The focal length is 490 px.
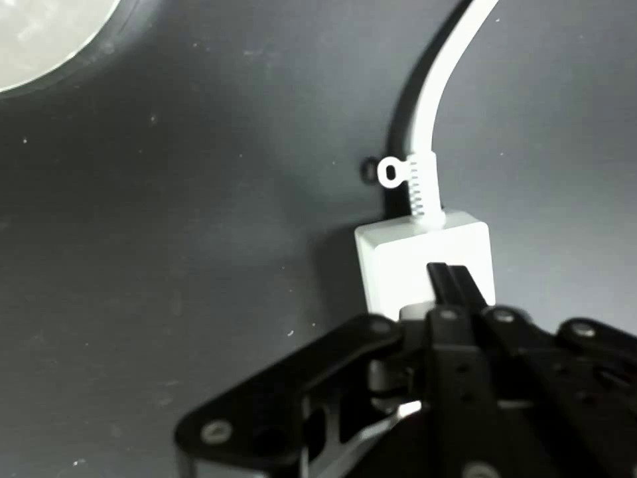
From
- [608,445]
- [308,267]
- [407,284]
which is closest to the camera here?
[608,445]

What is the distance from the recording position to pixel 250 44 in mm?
201

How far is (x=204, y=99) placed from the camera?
20.3 centimetres

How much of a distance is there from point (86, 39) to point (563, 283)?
238mm

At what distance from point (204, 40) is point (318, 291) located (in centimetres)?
11.7

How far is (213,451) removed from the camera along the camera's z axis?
8.2cm

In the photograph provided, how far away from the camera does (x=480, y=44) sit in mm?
213

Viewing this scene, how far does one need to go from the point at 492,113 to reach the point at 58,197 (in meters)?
0.189

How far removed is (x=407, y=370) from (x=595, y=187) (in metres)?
0.175

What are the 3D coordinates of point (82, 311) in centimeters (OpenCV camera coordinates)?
(-9.9, 3.1, 21.6)

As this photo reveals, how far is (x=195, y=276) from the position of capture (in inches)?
8.62

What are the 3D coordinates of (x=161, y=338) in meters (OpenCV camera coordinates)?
(-0.069, 0.044, 0.223)

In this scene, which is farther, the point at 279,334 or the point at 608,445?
the point at 279,334

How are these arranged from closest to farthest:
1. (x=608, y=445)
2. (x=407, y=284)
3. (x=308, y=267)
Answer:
(x=608, y=445) → (x=407, y=284) → (x=308, y=267)

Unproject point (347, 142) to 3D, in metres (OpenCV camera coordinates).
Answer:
(0.013, -0.042, 0.214)

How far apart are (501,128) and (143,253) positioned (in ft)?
0.557

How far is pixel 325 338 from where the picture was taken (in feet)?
0.380

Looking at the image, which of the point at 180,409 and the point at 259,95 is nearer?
the point at 259,95

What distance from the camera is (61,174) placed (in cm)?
20.3

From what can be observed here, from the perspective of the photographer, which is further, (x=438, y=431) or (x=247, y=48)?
(x=247, y=48)

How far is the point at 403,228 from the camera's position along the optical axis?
8.06 inches

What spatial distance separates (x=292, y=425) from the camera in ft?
0.295

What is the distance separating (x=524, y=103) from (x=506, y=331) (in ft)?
0.474
